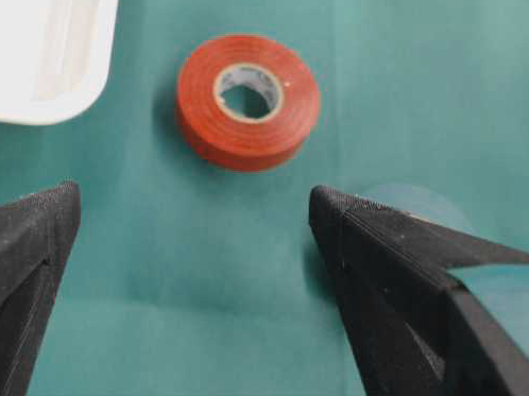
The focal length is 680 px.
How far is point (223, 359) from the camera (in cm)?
29.7
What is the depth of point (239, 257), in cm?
31.9
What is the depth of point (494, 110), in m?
0.376
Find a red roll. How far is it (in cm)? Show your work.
Position in the image: (239, 143)
Opposite edges: (177, 103), (319, 103)
Size in pixels = 319 - 177 = 142 px
Real size ≈ 7.2 cm
Depth = focal length * real size / size in pixels = 680 * 7.2 / 142 = 34.5 cm
